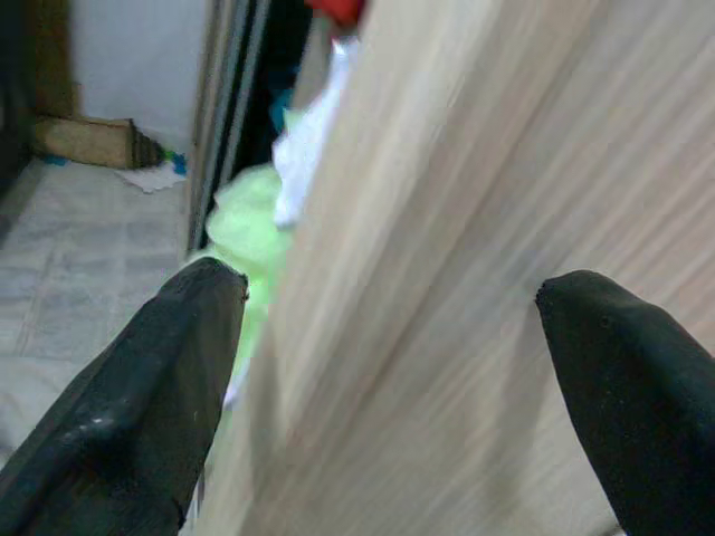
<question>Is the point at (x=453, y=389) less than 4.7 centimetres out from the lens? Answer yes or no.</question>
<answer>No</answer>
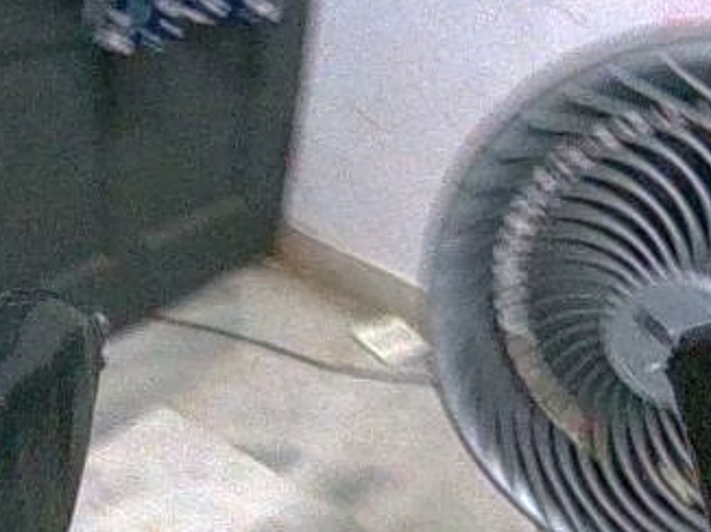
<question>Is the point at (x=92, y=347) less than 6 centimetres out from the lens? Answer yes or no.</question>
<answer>No</answer>
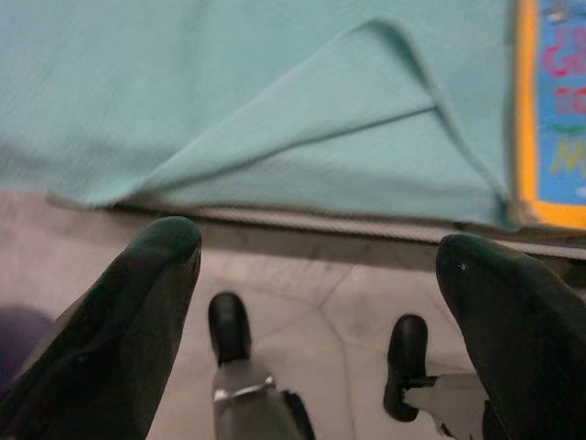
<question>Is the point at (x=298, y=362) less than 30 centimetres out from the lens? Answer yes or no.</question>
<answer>No</answer>
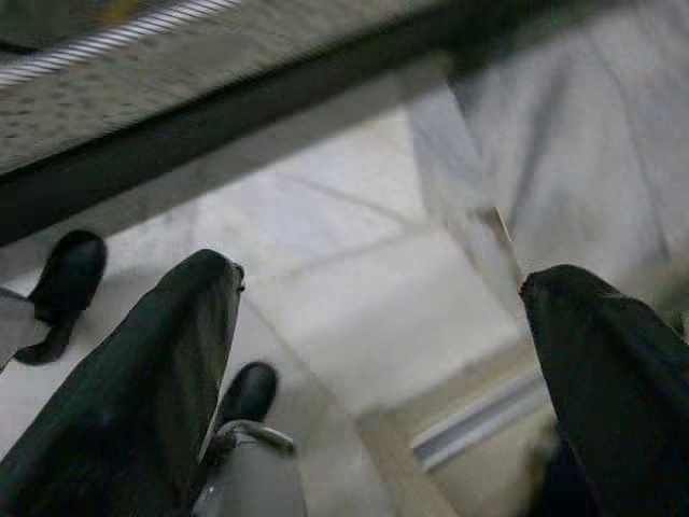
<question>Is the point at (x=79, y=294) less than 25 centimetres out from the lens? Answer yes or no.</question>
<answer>No</answer>
